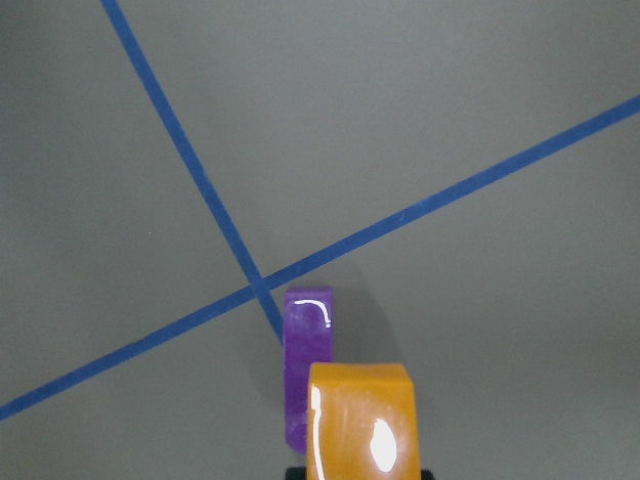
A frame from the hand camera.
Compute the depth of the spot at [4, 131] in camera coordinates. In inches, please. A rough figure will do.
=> That's 13 in.
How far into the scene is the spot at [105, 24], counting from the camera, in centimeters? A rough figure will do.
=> 32 cm, roughly.
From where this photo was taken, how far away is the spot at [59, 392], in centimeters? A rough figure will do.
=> The spot at [59, 392] sits about 34 cm away.
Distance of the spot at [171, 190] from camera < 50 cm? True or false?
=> True.
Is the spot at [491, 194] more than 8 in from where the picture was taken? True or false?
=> True.
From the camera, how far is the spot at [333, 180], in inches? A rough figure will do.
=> It's roughly 12 in from the lens.
